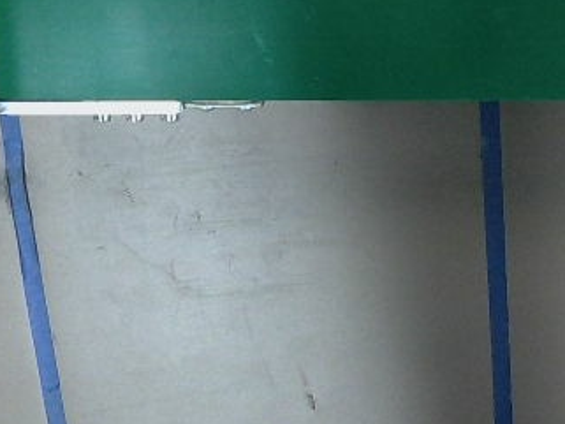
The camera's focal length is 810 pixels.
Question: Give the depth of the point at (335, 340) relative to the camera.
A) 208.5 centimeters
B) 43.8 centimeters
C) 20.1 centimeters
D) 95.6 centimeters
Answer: B

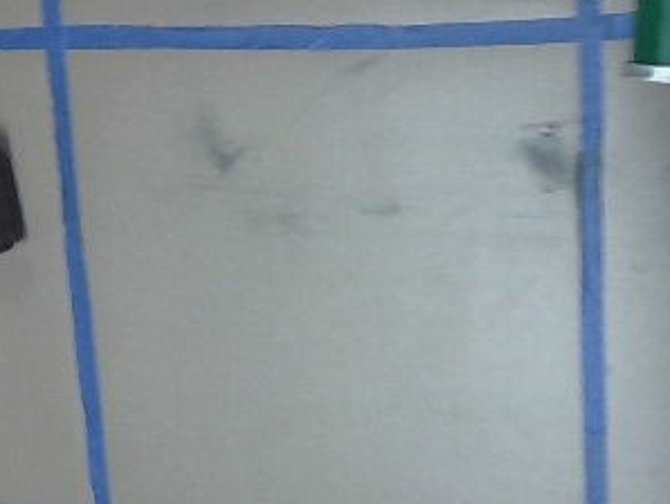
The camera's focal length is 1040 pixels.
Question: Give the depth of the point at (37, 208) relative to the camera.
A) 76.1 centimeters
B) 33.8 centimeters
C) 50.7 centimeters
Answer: C

